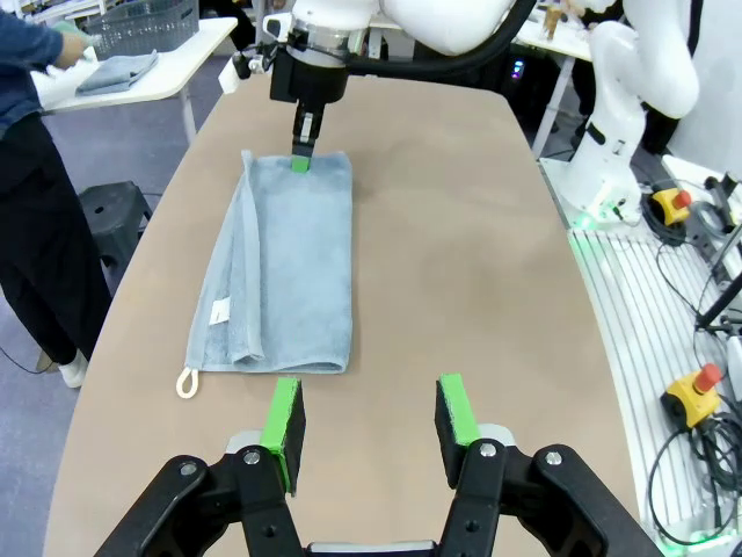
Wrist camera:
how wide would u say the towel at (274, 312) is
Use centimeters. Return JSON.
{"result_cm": 17.3}
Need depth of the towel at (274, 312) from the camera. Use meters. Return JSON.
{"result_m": 0.453}
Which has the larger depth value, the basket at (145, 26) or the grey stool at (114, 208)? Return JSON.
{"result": "grey stool"}
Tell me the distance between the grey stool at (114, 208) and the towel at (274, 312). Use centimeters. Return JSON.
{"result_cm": 109.8}
